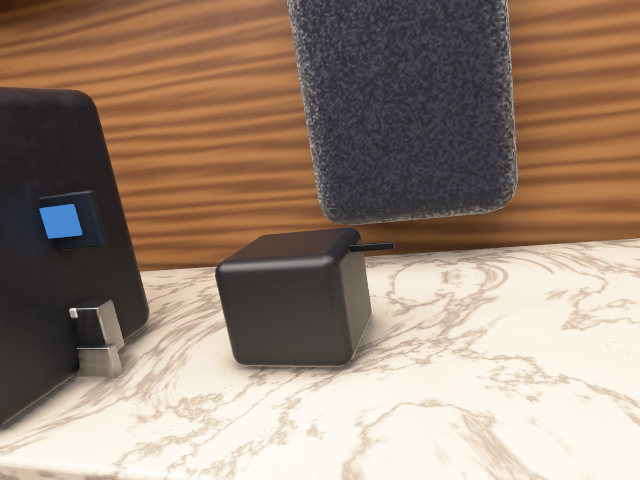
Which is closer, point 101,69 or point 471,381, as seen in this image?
point 471,381

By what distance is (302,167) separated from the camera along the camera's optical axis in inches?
42.98

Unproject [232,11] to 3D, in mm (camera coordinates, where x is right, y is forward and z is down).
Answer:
(-197, 1040, -515)

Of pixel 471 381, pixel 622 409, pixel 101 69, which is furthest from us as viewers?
pixel 101 69

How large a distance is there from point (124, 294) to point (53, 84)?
76.0 cm

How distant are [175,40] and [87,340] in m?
0.742

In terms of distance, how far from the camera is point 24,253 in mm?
631

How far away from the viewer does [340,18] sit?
32.93 inches

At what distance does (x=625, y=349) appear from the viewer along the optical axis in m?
0.555

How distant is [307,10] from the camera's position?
2.791 ft

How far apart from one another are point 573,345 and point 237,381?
43.8 centimetres

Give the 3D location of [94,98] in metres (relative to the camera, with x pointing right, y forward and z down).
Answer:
(-0.589, 1.205, -0.369)

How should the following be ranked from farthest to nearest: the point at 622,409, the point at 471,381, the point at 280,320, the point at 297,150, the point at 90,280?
the point at 297,150, the point at 90,280, the point at 280,320, the point at 471,381, the point at 622,409

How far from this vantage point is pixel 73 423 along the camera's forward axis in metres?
0.589

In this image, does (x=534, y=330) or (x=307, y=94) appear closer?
(x=534, y=330)

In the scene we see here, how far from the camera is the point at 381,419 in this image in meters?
0.499

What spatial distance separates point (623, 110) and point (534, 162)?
0.176 metres

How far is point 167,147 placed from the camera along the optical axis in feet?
3.877

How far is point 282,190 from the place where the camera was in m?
1.122

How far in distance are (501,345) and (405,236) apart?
1.578 ft

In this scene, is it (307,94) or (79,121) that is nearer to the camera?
(79,121)

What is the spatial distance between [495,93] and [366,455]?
640 millimetres

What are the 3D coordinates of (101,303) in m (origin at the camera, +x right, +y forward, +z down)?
(-0.330, 0.697, 0.096)
